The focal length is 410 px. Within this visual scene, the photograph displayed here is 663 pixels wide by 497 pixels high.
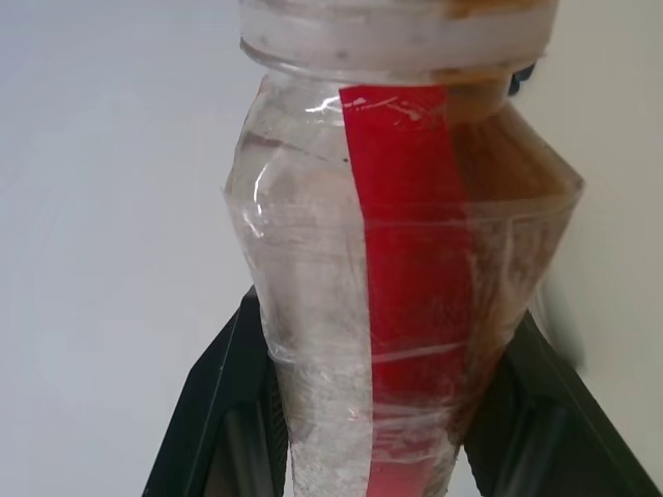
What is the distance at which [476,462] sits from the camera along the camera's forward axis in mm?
72

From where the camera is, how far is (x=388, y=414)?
64 millimetres

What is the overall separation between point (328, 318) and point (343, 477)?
3.5 centimetres

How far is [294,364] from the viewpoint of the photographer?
0.065 meters

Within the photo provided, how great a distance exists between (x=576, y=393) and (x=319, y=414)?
4.1cm

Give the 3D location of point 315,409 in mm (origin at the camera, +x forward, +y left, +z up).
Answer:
(68, 3, -26)

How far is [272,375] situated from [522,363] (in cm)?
3.9

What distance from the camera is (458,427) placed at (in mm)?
69

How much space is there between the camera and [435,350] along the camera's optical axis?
0.198ft

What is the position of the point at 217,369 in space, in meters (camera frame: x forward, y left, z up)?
(0.064, 0.018, -0.019)

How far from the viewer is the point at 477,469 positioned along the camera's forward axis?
7.3 centimetres

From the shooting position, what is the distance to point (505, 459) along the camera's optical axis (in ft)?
0.211

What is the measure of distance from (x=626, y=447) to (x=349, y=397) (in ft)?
0.137

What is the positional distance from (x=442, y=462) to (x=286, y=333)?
0.040 metres

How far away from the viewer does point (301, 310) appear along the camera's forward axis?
0.201 feet

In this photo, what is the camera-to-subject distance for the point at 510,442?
0.063m

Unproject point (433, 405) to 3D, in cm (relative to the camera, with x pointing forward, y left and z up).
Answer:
(6.4, -1.6, -2.4)
